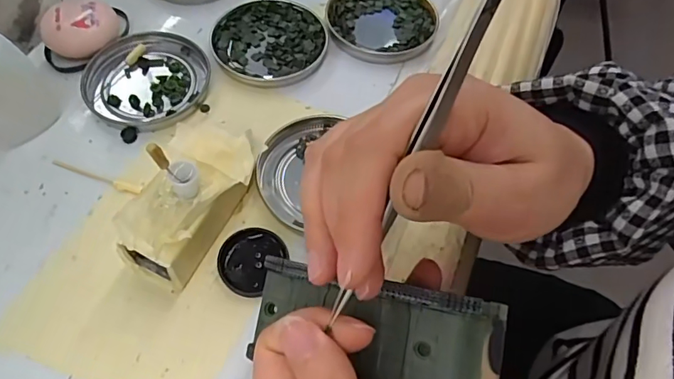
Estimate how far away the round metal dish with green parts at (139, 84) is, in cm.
32.7
